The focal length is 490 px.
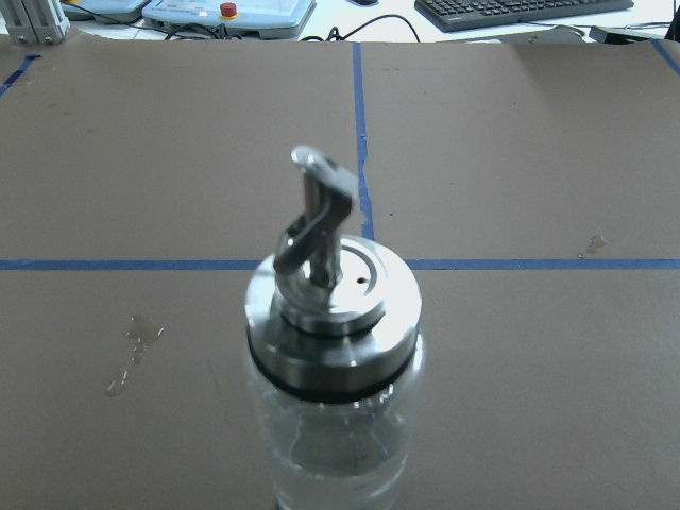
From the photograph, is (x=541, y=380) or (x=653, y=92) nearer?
(x=541, y=380)

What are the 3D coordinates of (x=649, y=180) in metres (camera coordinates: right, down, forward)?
(0.288, -0.068, 0.457)

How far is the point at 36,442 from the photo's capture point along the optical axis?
0.905ft

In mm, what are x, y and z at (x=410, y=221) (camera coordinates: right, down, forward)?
(58, -27, 412)

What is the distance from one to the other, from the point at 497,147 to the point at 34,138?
460mm

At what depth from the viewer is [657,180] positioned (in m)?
0.458

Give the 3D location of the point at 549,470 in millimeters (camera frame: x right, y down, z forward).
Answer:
(115, 120, 271)

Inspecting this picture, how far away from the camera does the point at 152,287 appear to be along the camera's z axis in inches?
14.04

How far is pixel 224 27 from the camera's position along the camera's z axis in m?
0.863

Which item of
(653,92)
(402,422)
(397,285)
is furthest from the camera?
(653,92)

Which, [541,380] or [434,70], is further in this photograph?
[434,70]

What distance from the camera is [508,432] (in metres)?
0.285

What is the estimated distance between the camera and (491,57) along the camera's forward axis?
62.9 cm

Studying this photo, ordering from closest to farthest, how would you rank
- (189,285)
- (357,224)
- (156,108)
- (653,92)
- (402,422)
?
(402,422)
(189,285)
(357,224)
(156,108)
(653,92)

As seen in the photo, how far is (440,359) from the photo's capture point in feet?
1.046

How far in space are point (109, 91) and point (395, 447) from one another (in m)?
0.531

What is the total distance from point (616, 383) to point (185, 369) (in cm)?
27.3

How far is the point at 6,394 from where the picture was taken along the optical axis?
29.6 cm

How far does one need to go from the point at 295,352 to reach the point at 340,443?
4.2cm

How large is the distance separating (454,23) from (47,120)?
2.377 ft

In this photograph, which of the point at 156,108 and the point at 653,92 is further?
the point at 653,92

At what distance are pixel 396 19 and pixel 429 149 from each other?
1.950ft

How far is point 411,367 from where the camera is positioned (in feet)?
0.485
